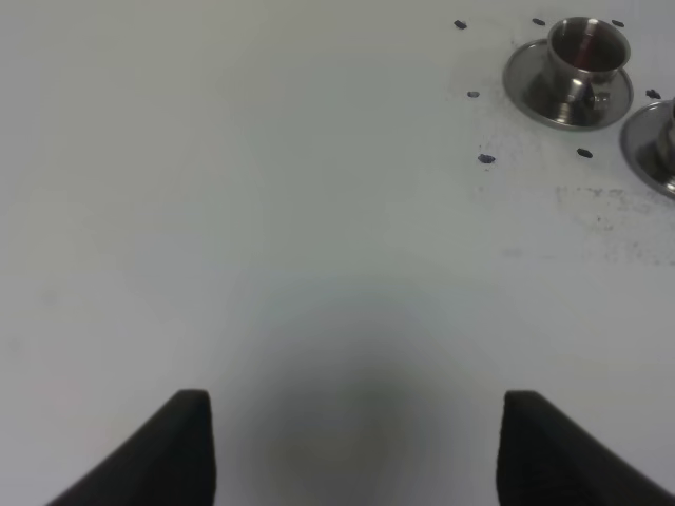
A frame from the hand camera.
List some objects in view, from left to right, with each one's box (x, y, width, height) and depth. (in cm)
metal saucer: [503, 39, 130, 92], 47.1 cm
metal cup: [543, 17, 88, 93], 45.8 cm
metal saucer: [620, 101, 55, 97], 45.2 cm

